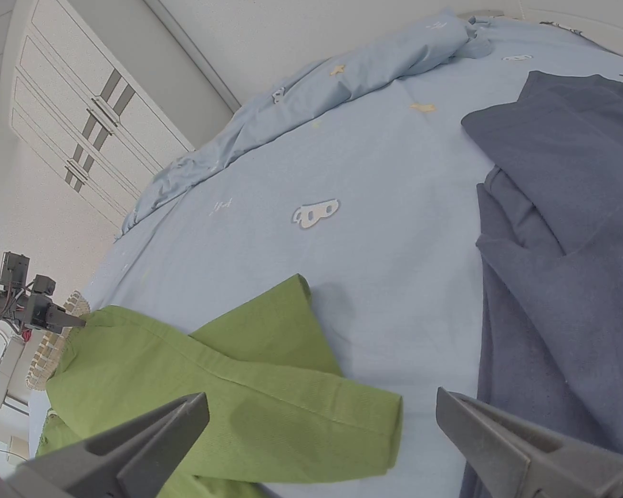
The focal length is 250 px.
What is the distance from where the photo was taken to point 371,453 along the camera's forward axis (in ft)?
0.255

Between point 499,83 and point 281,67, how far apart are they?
143.6 centimetres

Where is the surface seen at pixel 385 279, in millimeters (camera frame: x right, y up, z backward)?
(45, -18, -146)

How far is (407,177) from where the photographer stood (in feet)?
0.655

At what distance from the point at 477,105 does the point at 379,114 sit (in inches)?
5.44

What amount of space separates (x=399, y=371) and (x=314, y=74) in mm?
629

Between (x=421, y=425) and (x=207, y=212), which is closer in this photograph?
(x=421, y=425)

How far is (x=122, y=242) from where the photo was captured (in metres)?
0.924

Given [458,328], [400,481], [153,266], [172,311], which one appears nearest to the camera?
[400,481]

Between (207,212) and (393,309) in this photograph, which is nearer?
(393,309)

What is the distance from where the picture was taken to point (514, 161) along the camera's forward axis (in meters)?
0.139

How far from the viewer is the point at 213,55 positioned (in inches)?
50.64

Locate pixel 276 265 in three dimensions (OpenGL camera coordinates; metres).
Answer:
(-0.030, -0.014, -0.212)

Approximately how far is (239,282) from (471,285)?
0.620ft

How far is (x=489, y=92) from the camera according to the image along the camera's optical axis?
0.757 feet

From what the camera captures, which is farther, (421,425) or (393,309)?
(393,309)

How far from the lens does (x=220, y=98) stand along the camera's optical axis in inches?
58.10

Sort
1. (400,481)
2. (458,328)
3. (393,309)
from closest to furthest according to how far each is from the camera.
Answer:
(400,481) → (458,328) → (393,309)

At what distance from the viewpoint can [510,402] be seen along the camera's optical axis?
68mm

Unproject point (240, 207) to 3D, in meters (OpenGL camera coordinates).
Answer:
(-0.102, 0.060, -0.347)

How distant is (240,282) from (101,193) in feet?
7.520

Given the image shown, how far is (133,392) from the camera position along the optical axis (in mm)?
166

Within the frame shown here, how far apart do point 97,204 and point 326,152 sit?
2.491 metres
